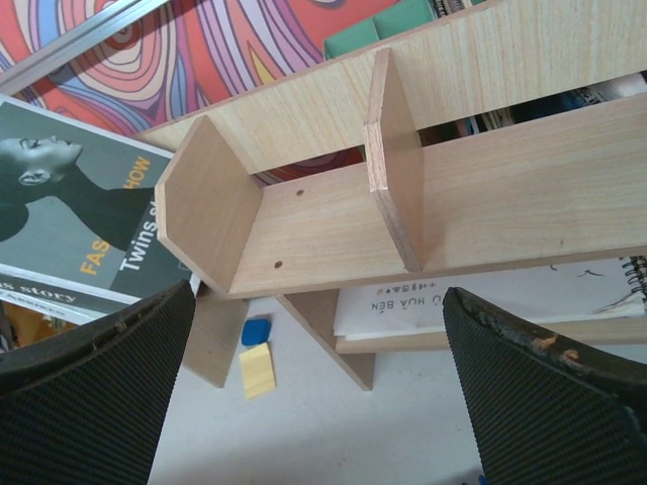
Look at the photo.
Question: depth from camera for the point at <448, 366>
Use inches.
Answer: 19.8 inches

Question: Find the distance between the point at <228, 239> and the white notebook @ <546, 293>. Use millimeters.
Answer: 299 millimeters

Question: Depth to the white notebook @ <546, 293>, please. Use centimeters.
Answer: 35.8 centimeters

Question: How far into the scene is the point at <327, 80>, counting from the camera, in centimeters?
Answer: 33.6 centimeters

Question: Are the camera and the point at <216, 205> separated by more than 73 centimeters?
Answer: no

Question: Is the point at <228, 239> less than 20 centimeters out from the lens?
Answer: no

